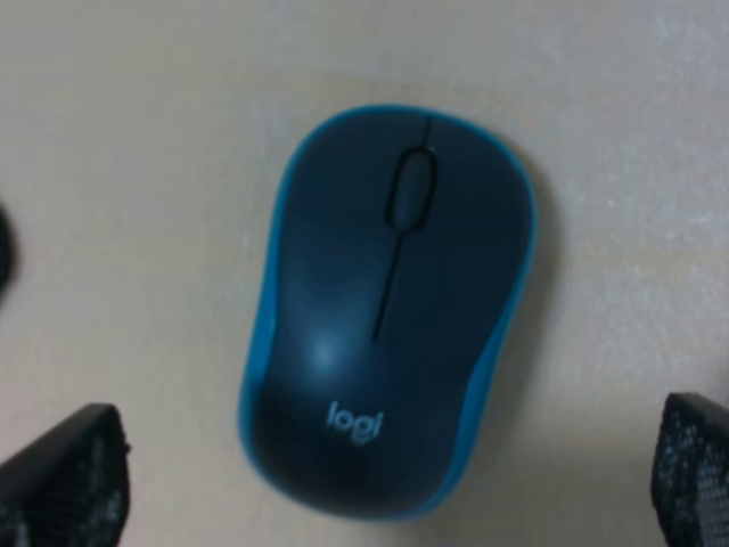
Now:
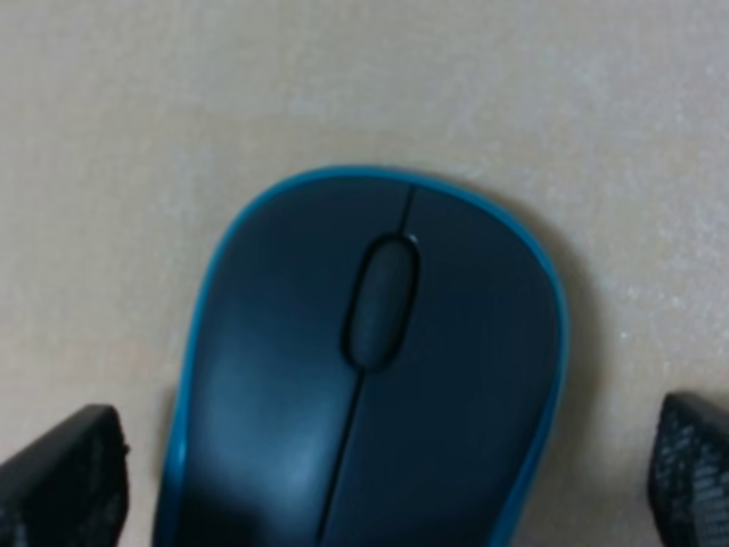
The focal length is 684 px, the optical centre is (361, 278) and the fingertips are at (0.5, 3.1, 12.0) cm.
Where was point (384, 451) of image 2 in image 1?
[414, 289]
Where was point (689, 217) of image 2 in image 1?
[622, 144]
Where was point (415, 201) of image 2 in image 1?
[432, 124]
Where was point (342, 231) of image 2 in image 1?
[383, 144]
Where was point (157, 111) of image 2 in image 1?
[236, 69]
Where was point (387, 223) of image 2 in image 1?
[414, 139]
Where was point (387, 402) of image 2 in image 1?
[416, 256]
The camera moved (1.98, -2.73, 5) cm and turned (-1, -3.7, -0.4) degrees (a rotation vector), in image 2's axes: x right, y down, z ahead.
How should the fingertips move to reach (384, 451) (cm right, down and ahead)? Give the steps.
In image 1: (414, 289)
Lens distortion: small
Corrected for the turn = (414, 289) rotated by (1, 3.7, 0.4) degrees = (459, 278)
Parallax in y = 278 − 451 = -173 px
Pixels from centre = 278 − 278 = 0 px
Depth = (focal length × move down − pixels from centre × move ahead) ÷ parallax = (684 × (-2.73) − 0 × 5) ÷ (-173) = (-1867.32 − 0) ÷ (-173) = -1867.32 ÷ (-173) = 10.8 cm
Right of the camera = (x − centre x) × depth ÷ focal length = (384 − 361) × 10.8 ÷ 684 = 0.4 cm
Down from the camera = (y − centre y) × depth ÷ focal length = (451 − 278) × 10.8 ÷ 684 = 2.7 cm
From the fingertips = (right, down, depth) − fingertips = (0.4, 2.7, 10.8) − (0.5, 3.1, 12.0) = (-0.1, -0.4, -1.2) cm
Between the fingers? yes
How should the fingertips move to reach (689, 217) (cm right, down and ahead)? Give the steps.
In image 1: (622, 144)
Lens distortion: small
Corrected for the turn = (622, 144) rotated by (1, 3.7, 0.4) degrees = (676, 130)
Parallax in y = 130 − 217 = -87 px
Pixels from centre = 130 − 278 = -148 px
Depth = (focal length × move down − pixels from centre × move ahead) ÷ parallax = (684 × (-2.73) − (-148) × 5) ÷ (-87) = (-1867.32 − (-740)) ÷ (-87) = -1127.32 ÷ (-87) = 13.0 cm
Right of the camera = (x − centre x) × depth ÷ focal length = (689 − 361) × 13.0 ÷ 684 = 6.2 cm
Down from the camera = (y − centre y) × depth ÷ focal length = (217 − 278) × 13.0 ÷ 684 = -1.2 cm
From the fingertips = (right, down, depth) − fingertips = (6.2, -1.2, 13.0) − (0.5, 3.1, 12.0) = (5.7, -4.3, 1.0) cm
Between the fingers? no
